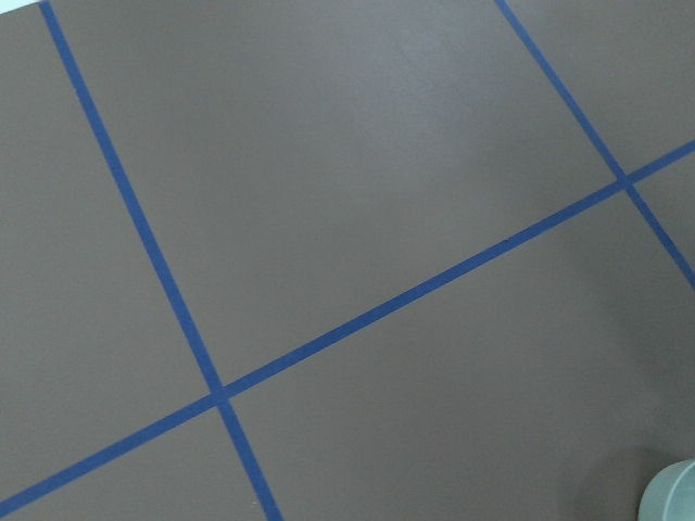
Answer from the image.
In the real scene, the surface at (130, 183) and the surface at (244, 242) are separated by 11 centimetres, point to point.
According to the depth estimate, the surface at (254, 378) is 39 centimetres from the camera.
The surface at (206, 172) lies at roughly 43 centimetres from the camera.
